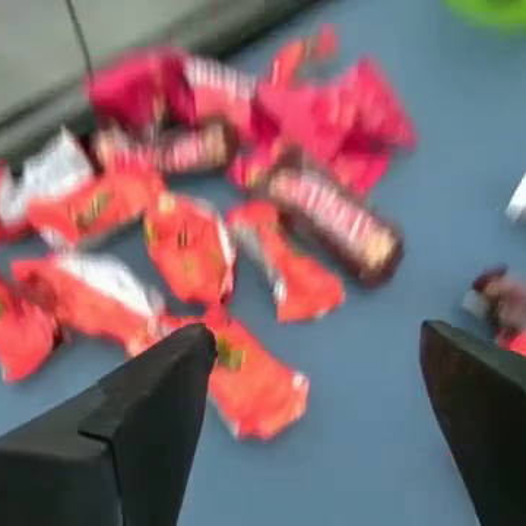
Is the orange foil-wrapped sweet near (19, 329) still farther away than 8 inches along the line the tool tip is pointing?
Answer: no
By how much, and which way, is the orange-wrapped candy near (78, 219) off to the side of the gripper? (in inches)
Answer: left: 4.2 inches
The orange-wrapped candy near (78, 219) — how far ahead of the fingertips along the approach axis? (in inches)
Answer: 5.3 inches
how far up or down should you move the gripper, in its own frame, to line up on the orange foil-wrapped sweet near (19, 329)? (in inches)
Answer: down: 1.6 inches
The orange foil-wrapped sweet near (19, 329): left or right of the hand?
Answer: left
